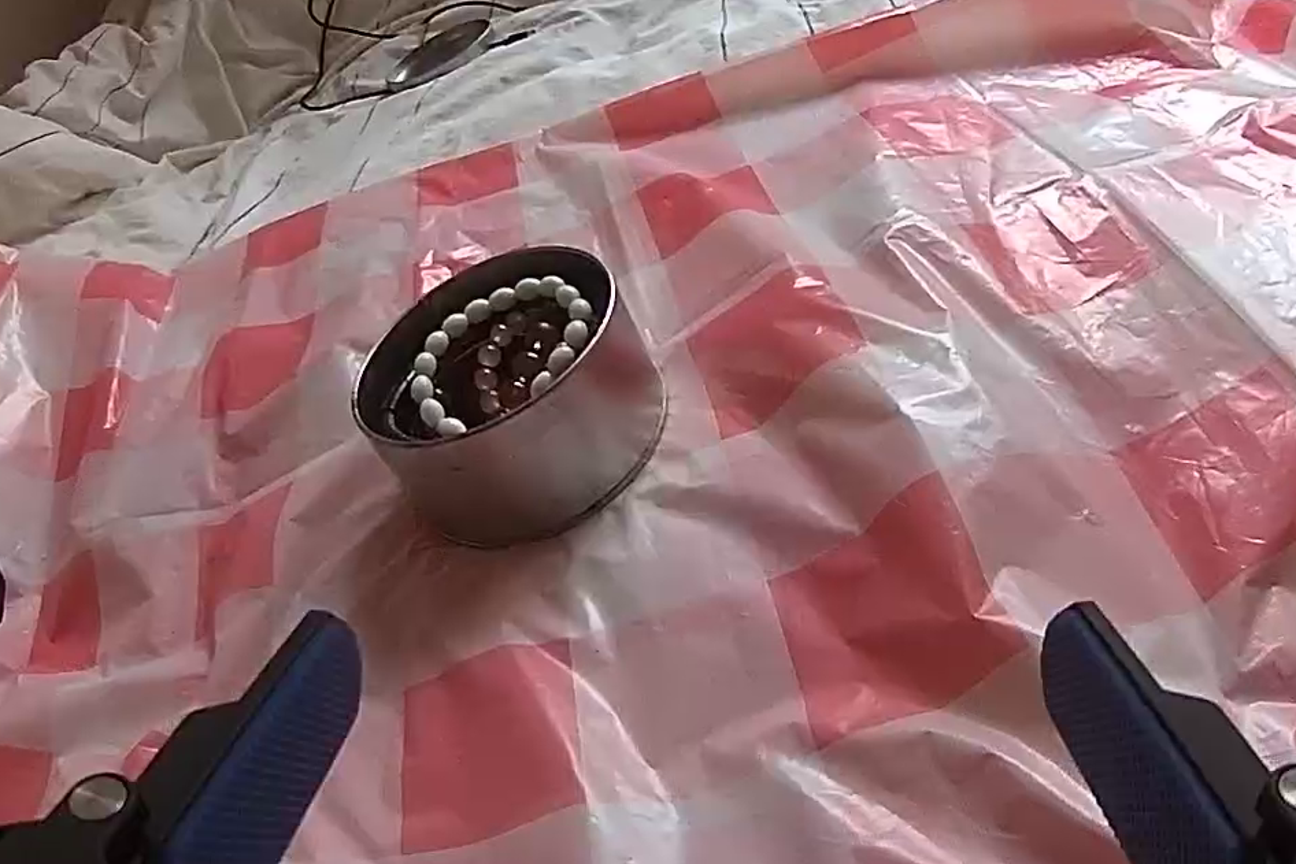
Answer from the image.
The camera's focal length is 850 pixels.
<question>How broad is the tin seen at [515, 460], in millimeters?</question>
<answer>88</answer>
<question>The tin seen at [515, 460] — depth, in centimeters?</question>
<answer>24.2</answer>
